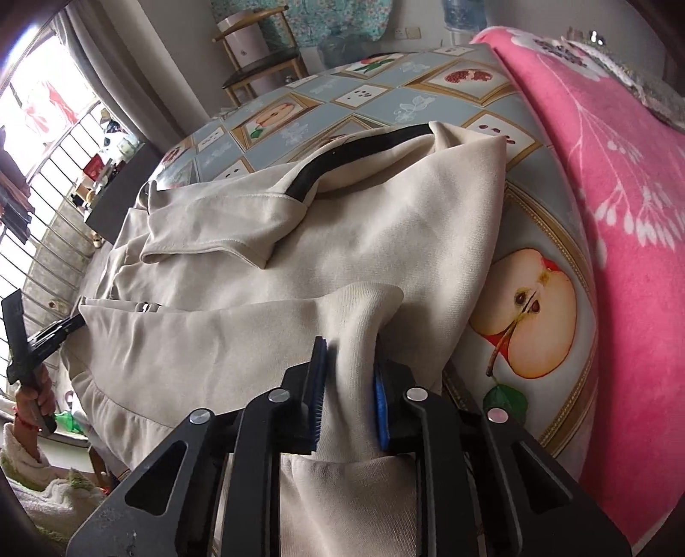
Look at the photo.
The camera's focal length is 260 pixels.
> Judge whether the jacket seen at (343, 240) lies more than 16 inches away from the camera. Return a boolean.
False
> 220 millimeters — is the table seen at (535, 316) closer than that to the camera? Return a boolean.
True
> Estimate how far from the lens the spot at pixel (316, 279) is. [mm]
Around 155 millimeters
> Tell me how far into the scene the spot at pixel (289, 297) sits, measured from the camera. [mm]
Around 153 millimeters
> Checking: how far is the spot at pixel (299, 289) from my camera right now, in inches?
Around 6.1 inches
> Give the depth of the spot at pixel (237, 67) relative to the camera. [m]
Around 1.059 meters
